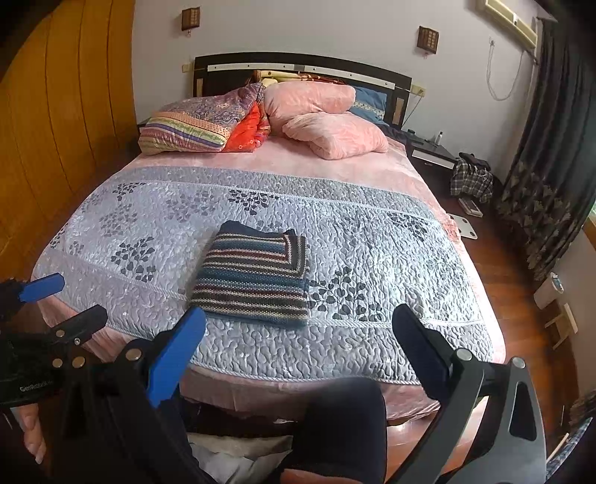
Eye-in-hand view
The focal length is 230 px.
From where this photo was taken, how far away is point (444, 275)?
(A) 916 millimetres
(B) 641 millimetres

B

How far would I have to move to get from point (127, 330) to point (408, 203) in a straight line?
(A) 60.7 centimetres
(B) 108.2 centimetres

B

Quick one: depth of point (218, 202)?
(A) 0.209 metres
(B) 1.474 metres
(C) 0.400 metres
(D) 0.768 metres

D

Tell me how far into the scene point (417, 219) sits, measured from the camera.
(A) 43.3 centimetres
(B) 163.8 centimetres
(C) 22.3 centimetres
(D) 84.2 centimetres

D

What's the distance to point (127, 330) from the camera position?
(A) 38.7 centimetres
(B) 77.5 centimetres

A

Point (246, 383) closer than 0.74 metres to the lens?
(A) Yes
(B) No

A

